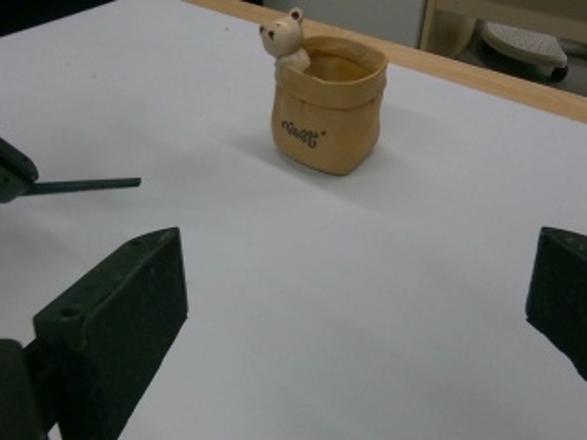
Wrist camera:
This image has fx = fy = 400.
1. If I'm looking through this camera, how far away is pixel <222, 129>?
35.2 cm
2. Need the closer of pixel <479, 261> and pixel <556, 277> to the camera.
pixel <556, 277>
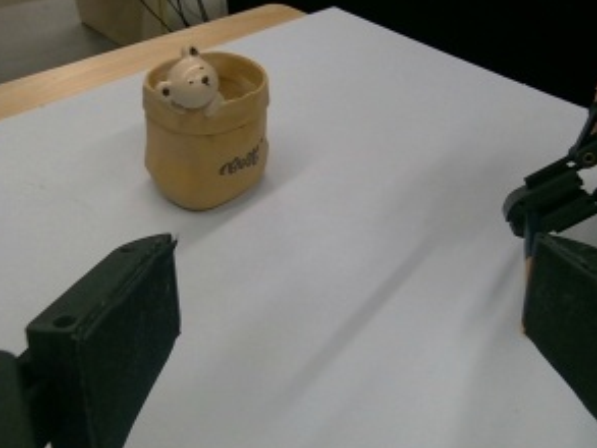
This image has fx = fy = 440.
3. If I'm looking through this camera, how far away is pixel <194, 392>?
21.4 cm
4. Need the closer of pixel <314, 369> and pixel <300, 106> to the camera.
pixel <314, 369>
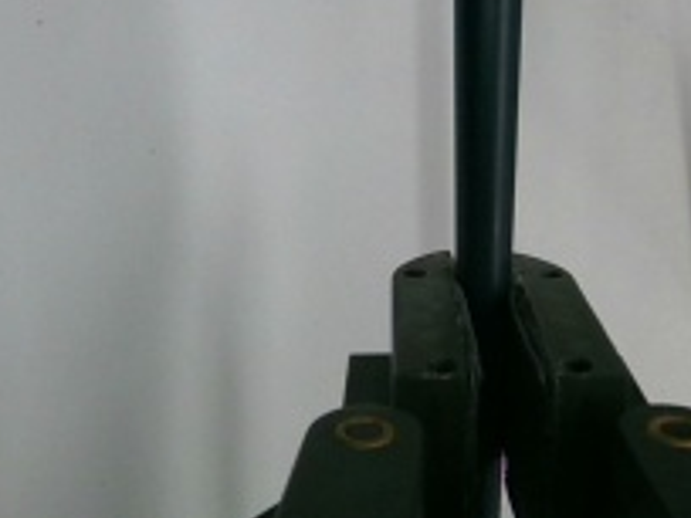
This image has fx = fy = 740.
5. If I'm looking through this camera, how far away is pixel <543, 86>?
21.1 cm
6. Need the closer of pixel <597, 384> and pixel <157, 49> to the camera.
pixel <597, 384>
